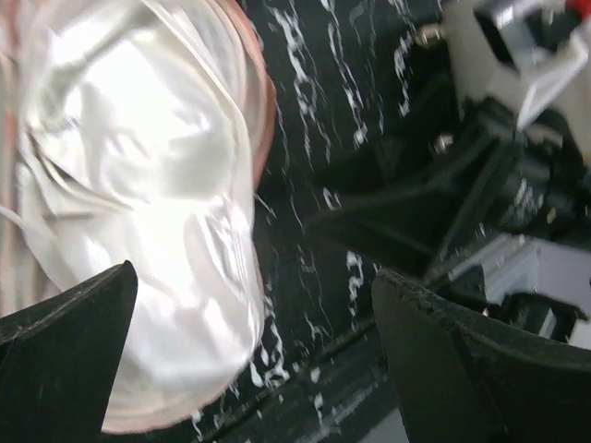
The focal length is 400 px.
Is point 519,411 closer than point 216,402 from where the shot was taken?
Yes

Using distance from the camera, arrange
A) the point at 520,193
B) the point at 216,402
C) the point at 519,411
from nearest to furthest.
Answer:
1. the point at 519,411
2. the point at 520,193
3. the point at 216,402

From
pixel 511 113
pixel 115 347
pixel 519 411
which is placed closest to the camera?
pixel 519 411

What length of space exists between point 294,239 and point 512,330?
0.294m

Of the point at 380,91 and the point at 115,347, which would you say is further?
the point at 380,91

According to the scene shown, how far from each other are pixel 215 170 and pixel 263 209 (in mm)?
71

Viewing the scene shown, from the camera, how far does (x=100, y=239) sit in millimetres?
247

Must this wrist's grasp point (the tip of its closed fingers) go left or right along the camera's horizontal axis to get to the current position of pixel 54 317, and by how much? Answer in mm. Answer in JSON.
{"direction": "left", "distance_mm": 40}

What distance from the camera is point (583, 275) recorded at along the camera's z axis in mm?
683

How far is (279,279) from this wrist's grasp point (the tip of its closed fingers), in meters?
0.227

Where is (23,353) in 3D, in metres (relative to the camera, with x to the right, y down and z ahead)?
(-0.054, 0.027, 0.074)

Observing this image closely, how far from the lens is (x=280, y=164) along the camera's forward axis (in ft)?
1.195

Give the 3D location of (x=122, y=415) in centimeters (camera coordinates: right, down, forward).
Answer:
(-11.7, 13.1, 25.7)

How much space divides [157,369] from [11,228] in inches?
5.21

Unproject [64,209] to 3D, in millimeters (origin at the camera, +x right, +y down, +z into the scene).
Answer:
(-141, -8, 231)

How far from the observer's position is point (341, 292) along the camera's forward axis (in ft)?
1.400

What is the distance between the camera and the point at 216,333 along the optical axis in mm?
296

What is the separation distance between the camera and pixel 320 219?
0.254 meters

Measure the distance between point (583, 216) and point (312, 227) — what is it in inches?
6.30

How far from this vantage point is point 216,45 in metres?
0.288

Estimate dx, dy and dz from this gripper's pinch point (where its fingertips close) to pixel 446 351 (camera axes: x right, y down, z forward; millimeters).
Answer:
(50, 9, -56)

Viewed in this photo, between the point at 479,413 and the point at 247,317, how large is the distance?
0.835 ft

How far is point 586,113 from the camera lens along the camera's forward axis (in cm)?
60.3

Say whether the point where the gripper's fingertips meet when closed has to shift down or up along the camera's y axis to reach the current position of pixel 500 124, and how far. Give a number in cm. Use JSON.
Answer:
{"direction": "up", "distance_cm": 6.9}

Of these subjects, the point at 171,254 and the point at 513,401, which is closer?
the point at 513,401

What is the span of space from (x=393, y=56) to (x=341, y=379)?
36.0 cm

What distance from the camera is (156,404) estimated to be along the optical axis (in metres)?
0.273
